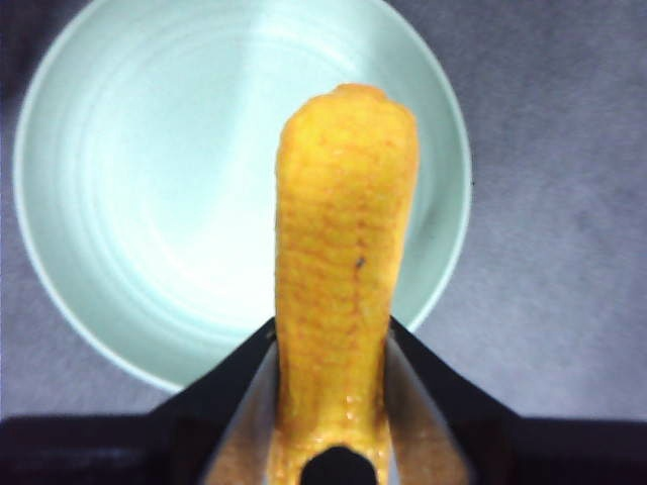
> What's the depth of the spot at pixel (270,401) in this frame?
I'd estimate 4.4 inches.
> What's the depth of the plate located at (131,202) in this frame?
I'd estimate 8.7 inches.
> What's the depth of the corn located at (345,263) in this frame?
I'd estimate 3.9 inches.
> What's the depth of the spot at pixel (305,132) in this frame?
I'd estimate 3.8 inches.
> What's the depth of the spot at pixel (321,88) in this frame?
I'd estimate 8.7 inches.
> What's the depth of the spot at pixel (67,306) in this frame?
I'd estimate 8.1 inches.
